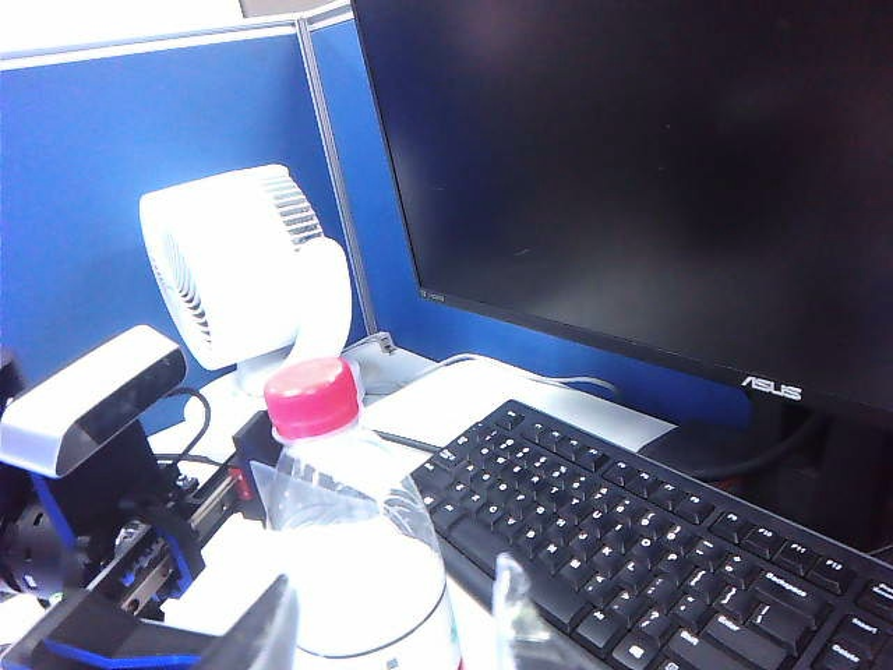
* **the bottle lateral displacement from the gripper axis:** 30 mm to the left
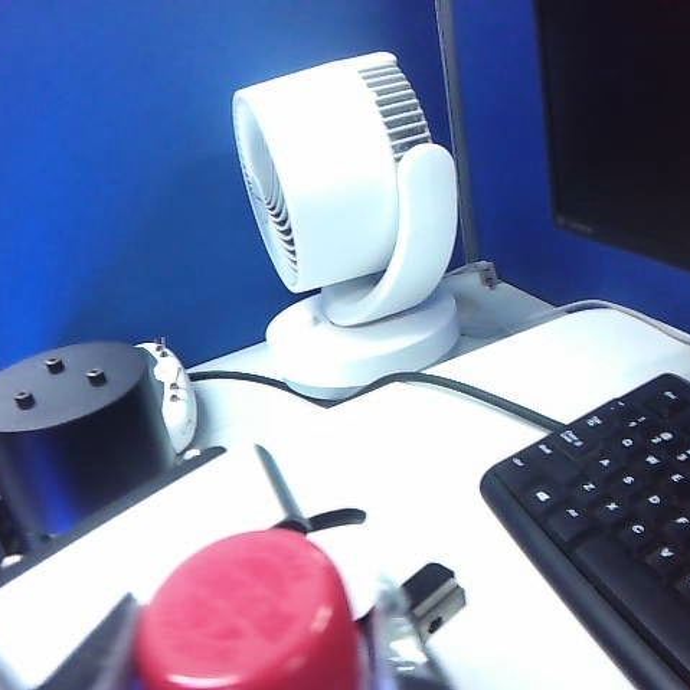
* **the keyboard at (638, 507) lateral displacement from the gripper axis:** 176 mm to the right
